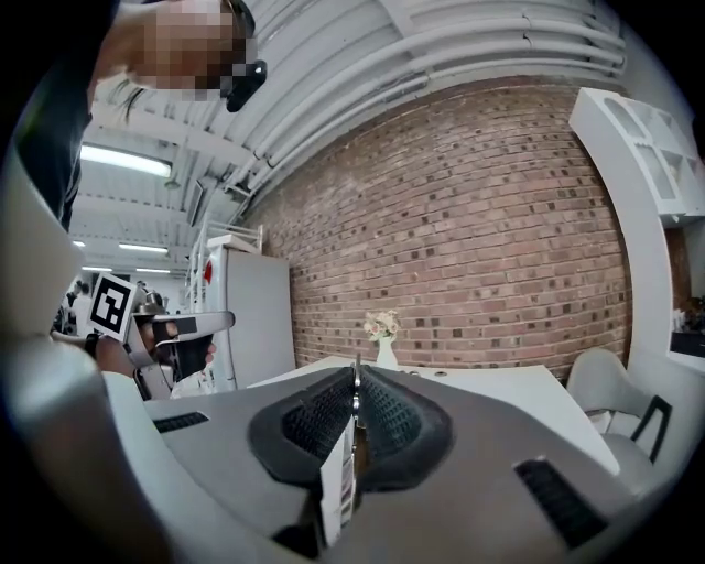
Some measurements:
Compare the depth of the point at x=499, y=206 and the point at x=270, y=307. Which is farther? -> The point at x=270, y=307.
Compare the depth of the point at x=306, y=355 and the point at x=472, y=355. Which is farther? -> The point at x=306, y=355.
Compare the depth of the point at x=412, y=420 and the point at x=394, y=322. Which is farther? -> The point at x=394, y=322.
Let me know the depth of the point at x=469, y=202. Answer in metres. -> Around 0.715 metres.
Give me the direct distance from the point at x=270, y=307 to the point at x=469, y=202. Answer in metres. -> Around 1.475 metres.
